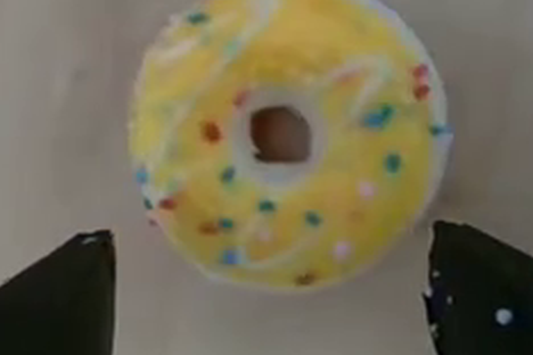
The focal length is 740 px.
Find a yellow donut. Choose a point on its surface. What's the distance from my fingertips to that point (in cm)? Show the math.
Where the fingertips would meet: pixel (266, 247), depth ≈ 11.0 cm
Yellow donut: pixel (290, 42), depth ≈ 10.7 cm
Ahead = object depth - fingertip depth = 10.7 - 11.0 = -0.3 cm
Right of the fingertips ≈ 0.3 cm
Down from the fingertips ≈ -3.0 cm
Straight-line distance = √(ahead² + right² + down²) = √((-0.3)² + 0.3² + (-3.0)²) = 3.0 cm
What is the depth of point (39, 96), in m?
0.140
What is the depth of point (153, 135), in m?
0.112
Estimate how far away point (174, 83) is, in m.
0.111
